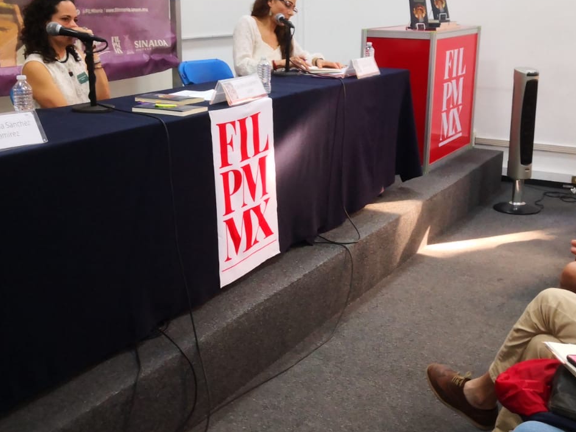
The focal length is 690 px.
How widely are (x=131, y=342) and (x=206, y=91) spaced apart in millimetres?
976

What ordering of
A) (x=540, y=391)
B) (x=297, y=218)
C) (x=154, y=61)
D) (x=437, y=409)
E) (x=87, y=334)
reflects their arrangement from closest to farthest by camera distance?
(x=540, y=391)
(x=87, y=334)
(x=437, y=409)
(x=297, y=218)
(x=154, y=61)

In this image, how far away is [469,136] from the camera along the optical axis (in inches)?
182

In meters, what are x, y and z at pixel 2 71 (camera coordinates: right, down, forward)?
(-1.32, -0.67, 3.22)

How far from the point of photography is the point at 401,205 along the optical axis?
337 cm

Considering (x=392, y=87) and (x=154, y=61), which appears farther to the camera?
(x=154, y=61)

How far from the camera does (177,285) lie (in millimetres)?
2115

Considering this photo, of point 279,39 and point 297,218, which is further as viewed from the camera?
point 279,39

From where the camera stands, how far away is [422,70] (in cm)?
377

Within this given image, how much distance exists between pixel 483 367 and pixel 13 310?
157 centimetres

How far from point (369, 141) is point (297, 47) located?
79 cm

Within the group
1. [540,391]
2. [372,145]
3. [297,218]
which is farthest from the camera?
[372,145]

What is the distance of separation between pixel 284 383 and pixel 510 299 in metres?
1.18

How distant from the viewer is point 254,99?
7.76 feet

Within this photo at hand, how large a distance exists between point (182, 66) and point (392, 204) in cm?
128

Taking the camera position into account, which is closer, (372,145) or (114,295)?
(114,295)

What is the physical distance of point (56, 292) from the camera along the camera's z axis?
172cm

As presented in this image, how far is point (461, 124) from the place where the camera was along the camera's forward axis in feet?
14.5

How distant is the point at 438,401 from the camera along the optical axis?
2.23m

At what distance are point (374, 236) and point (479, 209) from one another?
59.3 inches

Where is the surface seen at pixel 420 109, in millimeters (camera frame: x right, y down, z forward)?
(744, -600, 3805)

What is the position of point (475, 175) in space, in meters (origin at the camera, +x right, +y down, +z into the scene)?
(1.15, -0.25, 4.16)

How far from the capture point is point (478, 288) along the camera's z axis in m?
3.07
